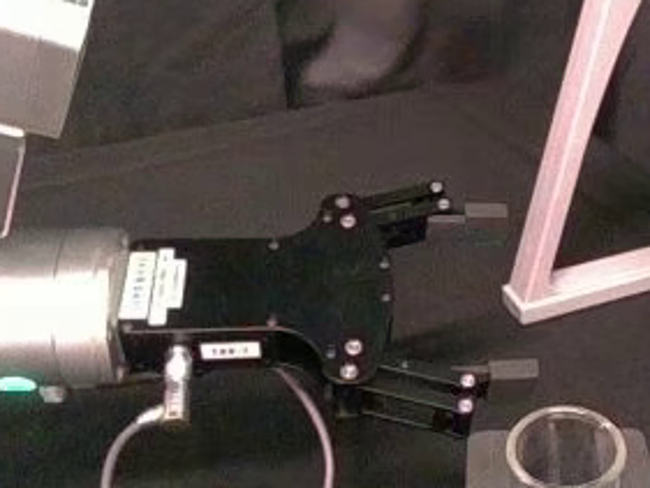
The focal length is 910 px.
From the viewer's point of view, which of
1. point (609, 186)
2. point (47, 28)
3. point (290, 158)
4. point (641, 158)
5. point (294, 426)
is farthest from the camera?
point (641, 158)

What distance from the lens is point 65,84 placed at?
0.24 m

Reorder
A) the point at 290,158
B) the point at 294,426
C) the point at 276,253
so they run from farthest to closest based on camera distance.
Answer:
the point at 290,158 → the point at 294,426 → the point at 276,253

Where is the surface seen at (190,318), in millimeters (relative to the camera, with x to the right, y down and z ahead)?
(-45, 25, 334)

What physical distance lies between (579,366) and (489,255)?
4.48 inches

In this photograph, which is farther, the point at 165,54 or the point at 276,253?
the point at 165,54

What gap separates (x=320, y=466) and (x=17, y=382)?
0.467ft

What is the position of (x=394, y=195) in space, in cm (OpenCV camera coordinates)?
(2.9, -2.0, 37.6)

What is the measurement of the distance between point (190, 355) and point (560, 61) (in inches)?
21.98

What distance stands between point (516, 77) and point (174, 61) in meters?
0.29

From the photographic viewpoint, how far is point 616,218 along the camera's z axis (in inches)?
22.88

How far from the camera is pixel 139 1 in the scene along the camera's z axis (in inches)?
27.84

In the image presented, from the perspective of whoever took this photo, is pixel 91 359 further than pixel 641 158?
No

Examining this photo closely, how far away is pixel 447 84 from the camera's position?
78.8cm

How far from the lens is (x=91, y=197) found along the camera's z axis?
66.9 centimetres

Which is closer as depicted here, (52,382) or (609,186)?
(52,382)

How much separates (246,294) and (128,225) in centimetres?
30.9

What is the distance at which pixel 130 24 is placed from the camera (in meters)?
0.71

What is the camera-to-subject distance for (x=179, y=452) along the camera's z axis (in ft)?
1.44

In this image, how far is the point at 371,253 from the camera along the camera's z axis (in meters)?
0.35

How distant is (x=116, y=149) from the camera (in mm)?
733

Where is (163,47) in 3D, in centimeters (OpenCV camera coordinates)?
(-12.3, -15.4, 72.9)

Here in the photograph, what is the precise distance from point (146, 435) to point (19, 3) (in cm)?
26.4
